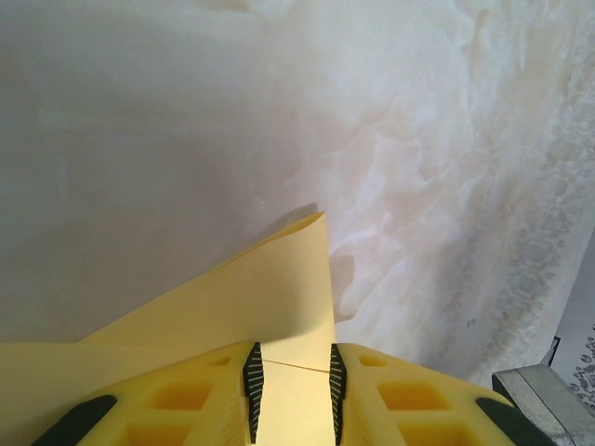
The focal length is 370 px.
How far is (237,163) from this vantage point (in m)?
0.074

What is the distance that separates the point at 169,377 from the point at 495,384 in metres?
0.146

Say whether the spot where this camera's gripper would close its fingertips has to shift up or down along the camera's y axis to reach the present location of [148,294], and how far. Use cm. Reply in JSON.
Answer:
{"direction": "up", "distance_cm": 2.1}

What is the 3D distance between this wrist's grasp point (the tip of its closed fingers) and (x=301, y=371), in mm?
19

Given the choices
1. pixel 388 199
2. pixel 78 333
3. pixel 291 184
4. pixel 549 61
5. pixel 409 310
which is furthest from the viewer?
pixel 549 61

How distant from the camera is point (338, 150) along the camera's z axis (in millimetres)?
94

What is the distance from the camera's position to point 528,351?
419mm

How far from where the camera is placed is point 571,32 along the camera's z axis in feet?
0.631

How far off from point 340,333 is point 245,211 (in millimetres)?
63

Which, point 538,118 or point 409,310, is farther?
point 538,118

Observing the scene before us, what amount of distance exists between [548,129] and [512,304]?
14.2 centimetres

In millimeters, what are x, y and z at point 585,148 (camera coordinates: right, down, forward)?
(249, -66, 306)

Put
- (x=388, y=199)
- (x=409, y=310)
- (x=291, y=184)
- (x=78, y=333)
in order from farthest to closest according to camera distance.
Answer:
(x=409, y=310)
(x=388, y=199)
(x=291, y=184)
(x=78, y=333)

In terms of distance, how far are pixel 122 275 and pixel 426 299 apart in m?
0.136

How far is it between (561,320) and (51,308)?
0.752 metres

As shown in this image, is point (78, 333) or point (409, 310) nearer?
point (78, 333)

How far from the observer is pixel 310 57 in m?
0.078

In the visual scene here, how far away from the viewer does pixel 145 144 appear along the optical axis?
6.0 centimetres

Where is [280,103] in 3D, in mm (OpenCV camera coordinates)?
(-2, -26, 77)

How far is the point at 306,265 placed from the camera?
0.097m

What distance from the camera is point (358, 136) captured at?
0.097 meters

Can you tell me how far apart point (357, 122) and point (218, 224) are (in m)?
0.047

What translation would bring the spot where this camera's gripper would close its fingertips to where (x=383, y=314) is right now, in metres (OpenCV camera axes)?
(0.034, -0.001, 0.044)

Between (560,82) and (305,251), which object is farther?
(560,82)

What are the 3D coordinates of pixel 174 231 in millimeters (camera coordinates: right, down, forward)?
(-22, 1, 69)

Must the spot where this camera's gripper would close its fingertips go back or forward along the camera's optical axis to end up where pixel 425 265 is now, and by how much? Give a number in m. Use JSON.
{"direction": "forward", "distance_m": 0.057}

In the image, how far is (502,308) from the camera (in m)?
0.269
